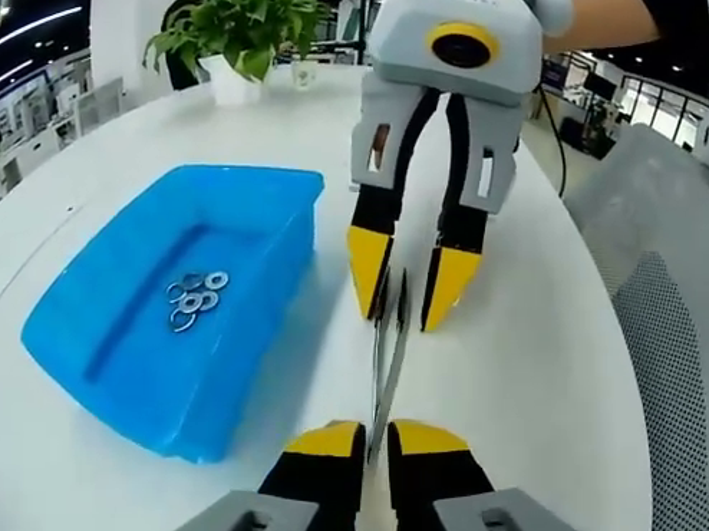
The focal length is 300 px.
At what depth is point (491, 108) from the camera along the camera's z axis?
12.8 centimetres

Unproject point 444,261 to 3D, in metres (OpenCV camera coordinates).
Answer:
(0.043, -0.002, 0.143)

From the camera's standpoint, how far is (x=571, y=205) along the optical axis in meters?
0.31

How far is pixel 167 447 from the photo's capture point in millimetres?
65

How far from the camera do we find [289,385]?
133 millimetres

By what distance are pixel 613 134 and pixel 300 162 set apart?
5976mm

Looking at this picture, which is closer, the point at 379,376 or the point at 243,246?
the point at 379,376

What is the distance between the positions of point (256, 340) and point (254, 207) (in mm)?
106

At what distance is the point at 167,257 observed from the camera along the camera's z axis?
0.19 m

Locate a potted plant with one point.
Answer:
(244, 20)

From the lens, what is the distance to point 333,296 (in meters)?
0.18

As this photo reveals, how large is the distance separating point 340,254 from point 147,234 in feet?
0.45

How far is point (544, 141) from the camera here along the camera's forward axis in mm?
3862

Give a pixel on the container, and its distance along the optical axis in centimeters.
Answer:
(244, 205), 20.3 centimeters

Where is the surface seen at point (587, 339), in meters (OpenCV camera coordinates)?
(0.158, 0.048, 0.157)

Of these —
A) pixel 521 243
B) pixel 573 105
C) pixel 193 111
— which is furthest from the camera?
pixel 573 105

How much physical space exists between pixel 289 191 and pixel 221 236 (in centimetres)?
6.7

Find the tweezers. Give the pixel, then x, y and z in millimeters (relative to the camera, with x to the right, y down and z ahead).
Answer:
[392,376], at (18, 54, 140)

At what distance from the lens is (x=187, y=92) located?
86.1 centimetres

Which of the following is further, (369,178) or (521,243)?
(521,243)
